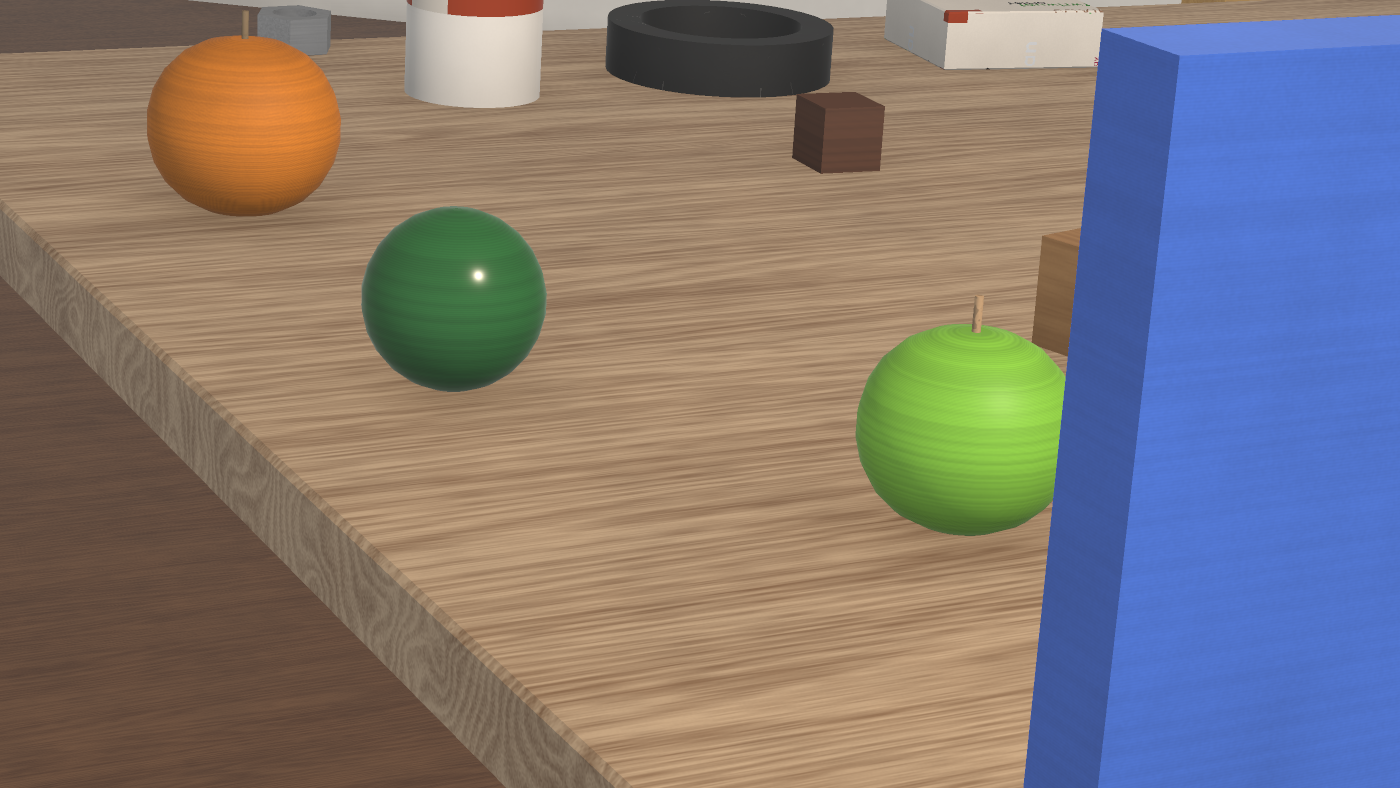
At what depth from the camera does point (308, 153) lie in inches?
42.04

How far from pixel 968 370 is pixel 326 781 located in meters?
1.38

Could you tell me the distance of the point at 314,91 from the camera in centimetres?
107.0

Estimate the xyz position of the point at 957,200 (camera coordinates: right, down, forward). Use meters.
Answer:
(0.103, -0.077, 1.179)

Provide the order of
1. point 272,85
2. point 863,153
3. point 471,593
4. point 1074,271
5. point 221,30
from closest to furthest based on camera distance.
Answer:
1. point 471,593
2. point 1074,271
3. point 272,85
4. point 863,153
5. point 221,30

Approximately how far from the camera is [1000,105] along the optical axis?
135.2 centimetres

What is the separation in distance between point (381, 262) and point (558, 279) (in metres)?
0.15

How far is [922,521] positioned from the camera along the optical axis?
0.81 metres

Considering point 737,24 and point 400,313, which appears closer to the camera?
point 400,313

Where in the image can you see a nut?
(297, 27)

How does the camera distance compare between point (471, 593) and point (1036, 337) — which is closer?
point (471, 593)

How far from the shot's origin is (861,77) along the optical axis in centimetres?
139.3

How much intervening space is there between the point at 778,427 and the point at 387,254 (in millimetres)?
129

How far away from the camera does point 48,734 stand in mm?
2145

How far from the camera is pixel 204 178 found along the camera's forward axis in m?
1.06

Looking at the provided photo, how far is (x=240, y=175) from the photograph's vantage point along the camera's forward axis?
41.72 inches

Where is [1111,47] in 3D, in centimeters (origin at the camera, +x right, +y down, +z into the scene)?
(6.3, -5.3, 45.1)

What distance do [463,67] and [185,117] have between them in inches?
9.43

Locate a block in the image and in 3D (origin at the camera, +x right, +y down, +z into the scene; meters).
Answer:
(838, 132), at (0.056, -0.107, 1.205)
